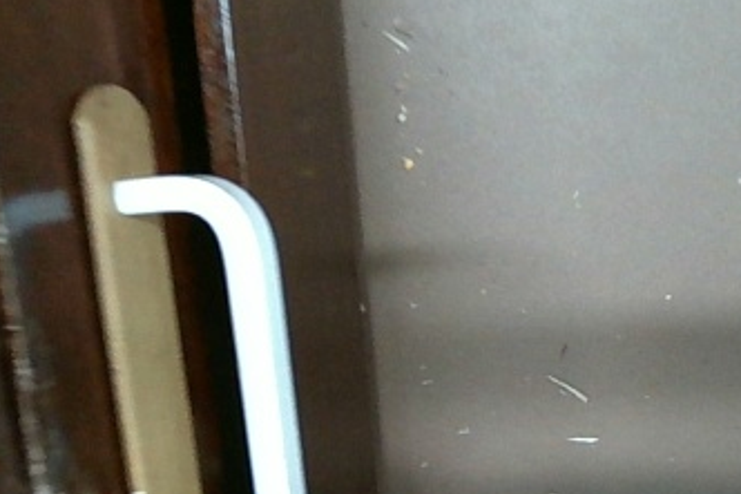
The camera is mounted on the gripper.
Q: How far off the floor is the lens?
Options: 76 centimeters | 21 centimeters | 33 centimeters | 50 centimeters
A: 33 centimeters
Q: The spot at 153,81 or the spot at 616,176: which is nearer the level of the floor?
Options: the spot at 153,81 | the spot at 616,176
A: the spot at 616,176
